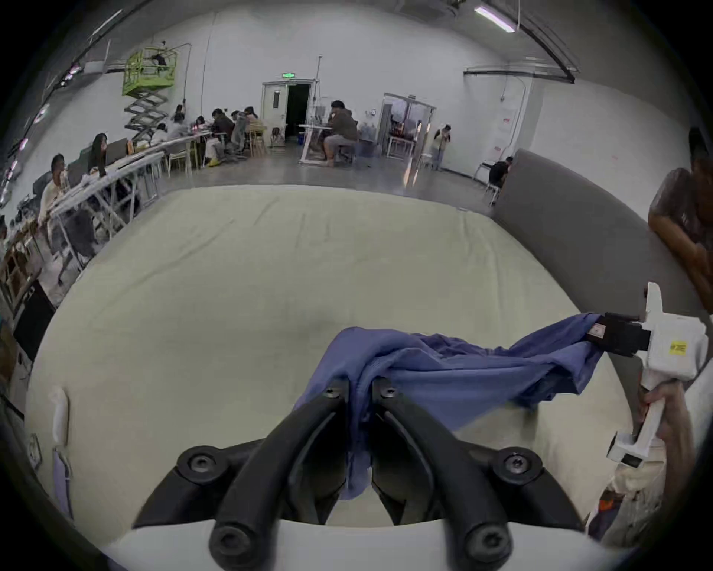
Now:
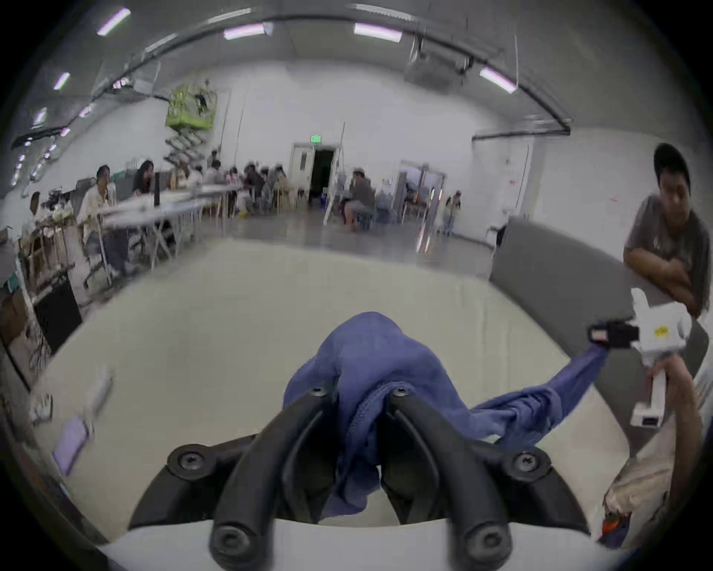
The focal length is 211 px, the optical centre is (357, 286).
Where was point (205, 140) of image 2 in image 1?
[167, 98]
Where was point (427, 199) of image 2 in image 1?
[413, 131]
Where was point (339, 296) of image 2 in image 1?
[317, 238]
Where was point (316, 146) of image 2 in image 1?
[289, 82]
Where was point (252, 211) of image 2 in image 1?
[224, 158]
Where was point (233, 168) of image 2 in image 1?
[199, 118]
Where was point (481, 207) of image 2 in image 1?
[472, 143]
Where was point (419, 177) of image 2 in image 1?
[405, 109]
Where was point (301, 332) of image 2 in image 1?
[266, 295]
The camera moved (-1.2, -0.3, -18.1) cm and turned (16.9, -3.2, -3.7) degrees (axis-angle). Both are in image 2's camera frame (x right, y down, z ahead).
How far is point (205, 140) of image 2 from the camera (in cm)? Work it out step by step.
Same point in image 1: (167, 98)
Lens distortion: too large to triangulate
Estimated depth ≈ 471.6 cm
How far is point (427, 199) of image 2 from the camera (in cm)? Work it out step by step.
Same point in image 1: (413, 131)
Lens distortion: too large to triangulate
Estimated depth ≈ 660.1 cm
